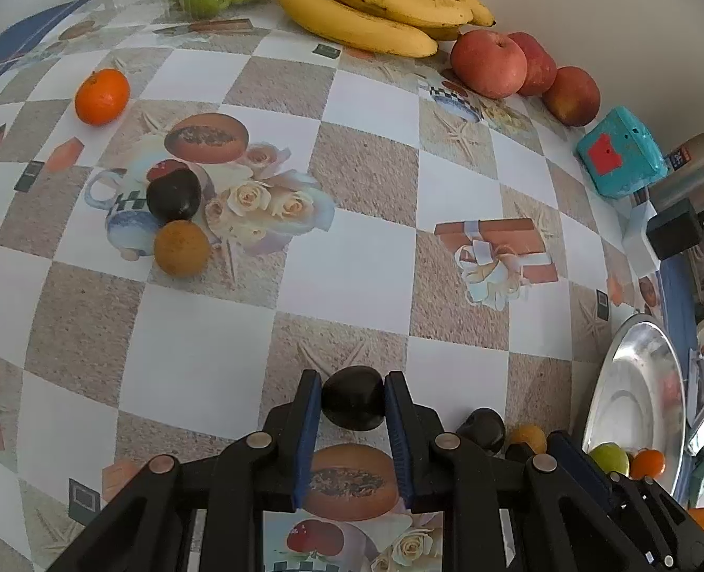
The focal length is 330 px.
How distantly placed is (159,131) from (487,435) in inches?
9.82

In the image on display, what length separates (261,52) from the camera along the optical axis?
0.195 metres

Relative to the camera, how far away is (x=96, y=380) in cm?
11.1

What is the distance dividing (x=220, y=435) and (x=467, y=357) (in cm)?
12.9

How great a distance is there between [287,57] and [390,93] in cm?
8.4

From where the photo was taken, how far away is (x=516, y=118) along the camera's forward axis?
0.843ft

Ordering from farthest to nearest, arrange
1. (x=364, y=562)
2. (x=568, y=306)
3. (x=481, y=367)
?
(x=568, y=306), (x=481, y=367), (x=364, y=562)

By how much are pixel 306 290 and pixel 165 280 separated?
0.069 meters

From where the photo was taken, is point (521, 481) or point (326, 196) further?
point (326, 196)

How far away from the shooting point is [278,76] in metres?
0.190

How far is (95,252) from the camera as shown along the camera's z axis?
0.128 meters

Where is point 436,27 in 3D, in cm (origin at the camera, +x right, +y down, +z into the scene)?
(7.5, -23.1, 21.3)

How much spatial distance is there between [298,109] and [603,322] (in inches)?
11.10

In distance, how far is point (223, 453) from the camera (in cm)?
6.9

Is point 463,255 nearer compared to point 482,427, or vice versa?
point 482,427

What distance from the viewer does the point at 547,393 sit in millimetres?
173

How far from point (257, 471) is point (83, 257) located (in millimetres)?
143

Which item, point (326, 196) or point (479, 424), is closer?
point (479, 424)

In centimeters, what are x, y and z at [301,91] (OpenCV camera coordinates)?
(-3.4, -13.2, 19.0)

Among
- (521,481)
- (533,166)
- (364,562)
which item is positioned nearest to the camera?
(521,481)

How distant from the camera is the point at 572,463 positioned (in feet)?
0.396

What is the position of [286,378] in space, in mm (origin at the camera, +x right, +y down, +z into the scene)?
(-29, 41, 137)

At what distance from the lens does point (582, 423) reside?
0.174 m
